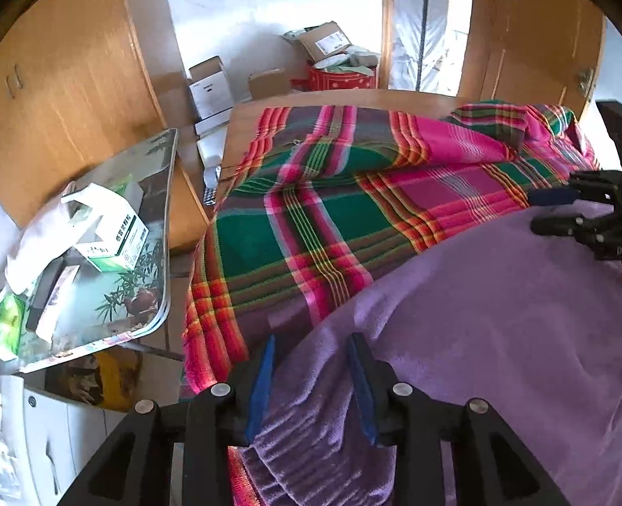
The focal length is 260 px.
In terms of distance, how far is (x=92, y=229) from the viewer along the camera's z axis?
273mm

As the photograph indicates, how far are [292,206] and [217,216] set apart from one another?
5.2cm

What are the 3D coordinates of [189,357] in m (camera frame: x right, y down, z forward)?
(-0.063, 0.053, 0.117)

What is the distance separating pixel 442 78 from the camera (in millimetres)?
1418

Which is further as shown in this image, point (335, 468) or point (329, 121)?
point (329, 121)

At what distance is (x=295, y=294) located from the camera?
0.456ft

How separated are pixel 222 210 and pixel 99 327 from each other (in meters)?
0.298

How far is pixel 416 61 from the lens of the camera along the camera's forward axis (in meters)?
1.294

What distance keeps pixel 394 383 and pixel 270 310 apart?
76 millimetres

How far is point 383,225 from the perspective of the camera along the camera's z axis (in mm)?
170

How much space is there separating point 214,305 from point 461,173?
231 mm

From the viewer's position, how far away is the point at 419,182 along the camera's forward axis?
0.196 meters

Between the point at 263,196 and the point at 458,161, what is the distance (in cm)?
18.4

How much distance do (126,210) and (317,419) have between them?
1.196 feet

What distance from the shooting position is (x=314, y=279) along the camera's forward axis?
0.144 m

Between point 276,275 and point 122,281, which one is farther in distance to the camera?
point 122,281

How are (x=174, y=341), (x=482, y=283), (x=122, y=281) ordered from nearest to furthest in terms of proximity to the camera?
(x=482, y=283) < (x=122, y=281) < (x=174, y=341)

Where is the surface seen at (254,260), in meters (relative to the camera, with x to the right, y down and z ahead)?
(-0.033, 0.004, 0.149)

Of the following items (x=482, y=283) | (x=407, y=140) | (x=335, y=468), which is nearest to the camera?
(x=335, y=468)

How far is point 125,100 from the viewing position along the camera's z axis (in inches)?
19.01

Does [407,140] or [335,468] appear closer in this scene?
[335,468]

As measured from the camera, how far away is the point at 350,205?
180mm

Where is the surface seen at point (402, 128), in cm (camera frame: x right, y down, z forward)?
(9.4, -13.1, 23.6)
